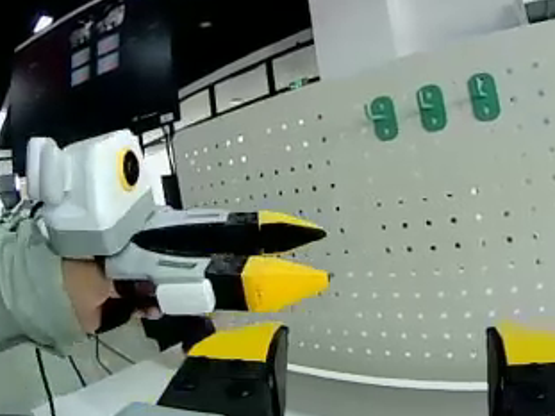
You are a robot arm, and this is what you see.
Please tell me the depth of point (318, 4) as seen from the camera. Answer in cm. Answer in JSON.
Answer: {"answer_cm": 292.4}
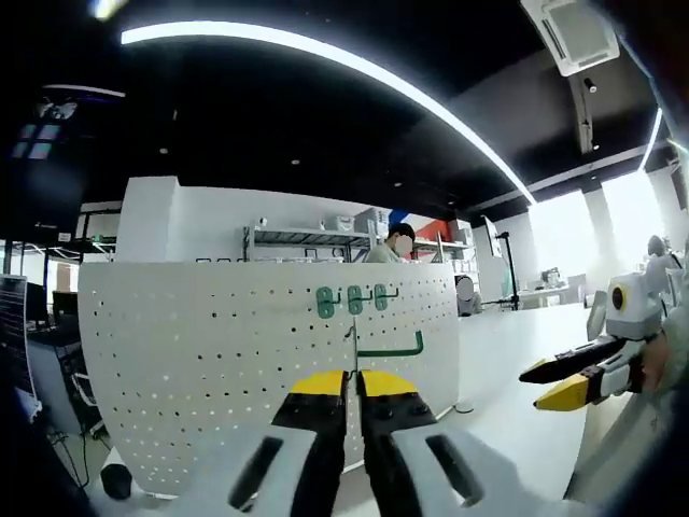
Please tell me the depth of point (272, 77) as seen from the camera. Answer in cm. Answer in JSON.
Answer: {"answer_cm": 144.8}
